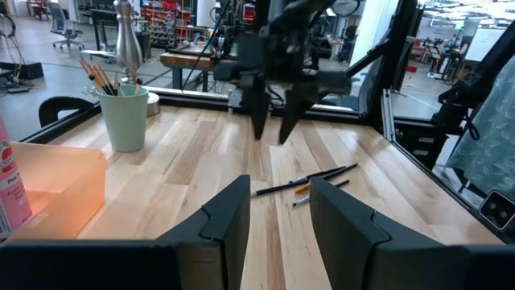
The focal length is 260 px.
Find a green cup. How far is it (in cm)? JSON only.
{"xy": [124, 108], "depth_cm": 43.4}
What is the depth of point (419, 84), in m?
3.97
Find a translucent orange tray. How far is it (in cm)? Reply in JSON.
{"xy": [61, 170], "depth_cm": 34.3}
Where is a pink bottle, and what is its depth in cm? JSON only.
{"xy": [14, 206], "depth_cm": 26.0}
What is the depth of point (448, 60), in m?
3.88
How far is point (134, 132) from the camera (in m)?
0.47
